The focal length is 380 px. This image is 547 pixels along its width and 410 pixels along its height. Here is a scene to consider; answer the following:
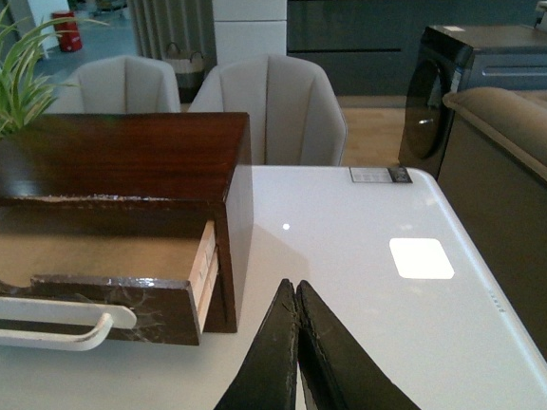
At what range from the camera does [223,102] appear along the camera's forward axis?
1064 millimetres

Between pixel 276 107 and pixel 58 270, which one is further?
pixel 276 107

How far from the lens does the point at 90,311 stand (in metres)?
0.311

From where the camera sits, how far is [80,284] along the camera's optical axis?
0.302m

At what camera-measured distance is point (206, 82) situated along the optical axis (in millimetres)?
1031

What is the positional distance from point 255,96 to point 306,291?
3.344 ft

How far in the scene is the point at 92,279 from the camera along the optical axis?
30.4 centimetres

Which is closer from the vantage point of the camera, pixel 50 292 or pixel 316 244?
pixel 50 292

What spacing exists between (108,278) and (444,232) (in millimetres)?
602

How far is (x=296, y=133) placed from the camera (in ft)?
3.501

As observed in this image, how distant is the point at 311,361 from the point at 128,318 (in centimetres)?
27.5

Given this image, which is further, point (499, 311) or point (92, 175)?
point (499, 311)

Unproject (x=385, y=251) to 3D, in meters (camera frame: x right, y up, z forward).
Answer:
(0.193, -0.080, 0.658)

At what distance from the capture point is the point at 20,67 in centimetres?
68.0

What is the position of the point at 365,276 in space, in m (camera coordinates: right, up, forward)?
(0.146, -0.114, 0.606)

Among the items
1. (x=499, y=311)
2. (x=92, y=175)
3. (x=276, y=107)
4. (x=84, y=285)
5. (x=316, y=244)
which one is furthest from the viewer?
(x=276, y=107)

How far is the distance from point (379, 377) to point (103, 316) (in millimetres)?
296

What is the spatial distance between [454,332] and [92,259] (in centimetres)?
47.9

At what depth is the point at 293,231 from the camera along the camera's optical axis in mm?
697

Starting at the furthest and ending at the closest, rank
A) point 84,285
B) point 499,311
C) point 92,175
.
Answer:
point 499,311 > point 92,175 > point 84,285

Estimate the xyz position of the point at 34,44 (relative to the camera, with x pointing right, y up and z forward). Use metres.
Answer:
(-0.446, 0.301, 0.688)

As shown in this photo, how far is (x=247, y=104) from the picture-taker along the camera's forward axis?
3.492ft

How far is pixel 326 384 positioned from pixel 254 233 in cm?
61.8
